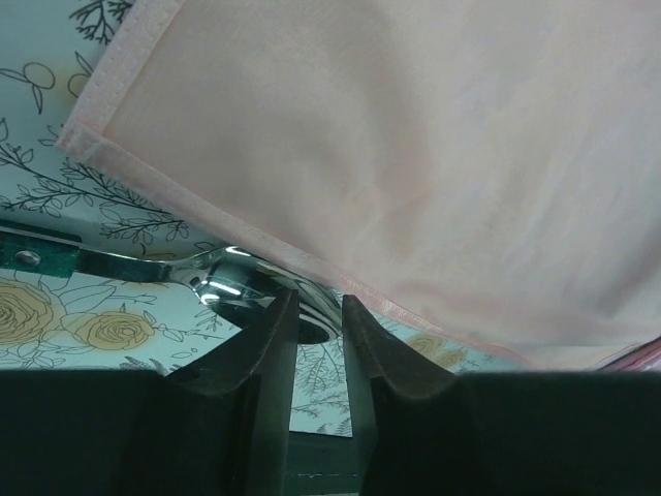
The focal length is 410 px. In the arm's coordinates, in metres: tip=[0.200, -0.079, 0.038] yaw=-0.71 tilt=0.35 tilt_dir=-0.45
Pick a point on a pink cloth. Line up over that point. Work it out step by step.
Pink cloth: pixel (444, 159)
Spot straight below the gripper: (304, 268)
Offset right in the image ≈ 0.057 m
Offset up in the image ≈ 0.037 m
Image right, in the arm's axes = (cos(yaw), sin(yaw)) = (cos(-0.71), sin(-0.71)) = (0.758, -0.652)
Image up, in the arm's axes = (-sin(yaw), cos(yaw)) = (0.652, 0.758)
Move = offset right · image right + offset up · image up = 0.057 · (0.758, -0.652) + 0.037 · (0.652, 0.758) = (0.067, -0.009) m
New position = tip + move = (0.200, -0.079) + (0.067, -0.009) = (0.267, -0.088) m
Distance to move = √(0.067² + (-0.009)²) = 0.068 m
Already lined up (within 0.02 m)? 0.068 ≥ 0.02, so no
